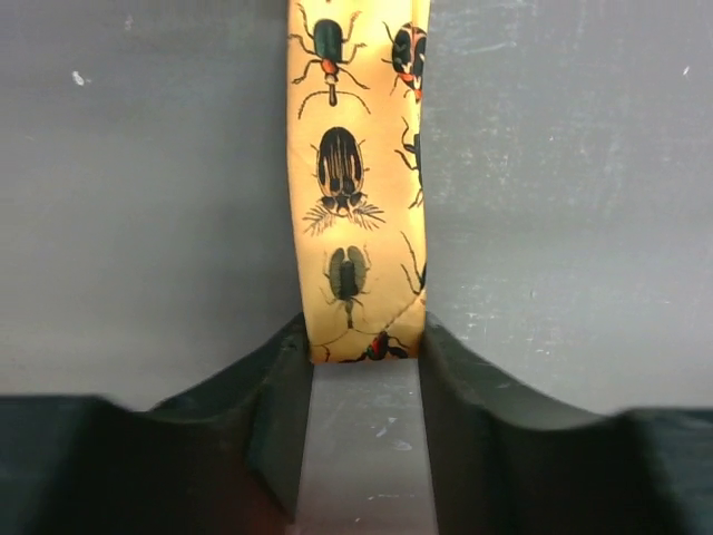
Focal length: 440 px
Which of pixel (x=68, y=464) and pixel (x=276, y=152) is the camera farther from?
A. pixel (x=276, y=152)
B. pixel (x=68, y=464)
A. pixel (x=276, y=152)
How far does pixel (x=331, y=86) lie from the point of view of this shot?
A. 16.3 in
B. 8.5 in
C. 4.4 in
D. 31.5 in
C. 4.4 in
How far from the camera would you say pixel (x=357, y=26) is?
A. 6.7 in
B. 2.9 in
C. 10.1 in
D. 4.4 in
D. 4.4 in
Give the depth of pixel (x=646, y=185) relative to the camera.
A. 5.5 in
B. 3.2 in
C. 1.8 in
D. 9.6 in
A. 5.5 in
Please determine how far apart pixel (x=41, y=220) and pixel (x=505, y=323) are.
A. 3.3 in
B. 6.4 in
B. 6.4 in
